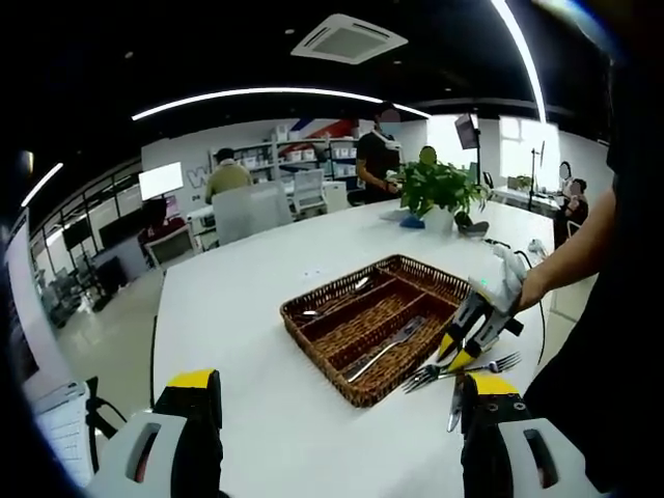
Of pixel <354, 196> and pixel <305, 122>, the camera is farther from pixel <305, 122>.
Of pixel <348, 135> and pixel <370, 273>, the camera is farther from pixel <348, 135>.
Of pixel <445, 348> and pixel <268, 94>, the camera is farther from pixel <268, 94>.
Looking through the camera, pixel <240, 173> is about 2.02 m away.
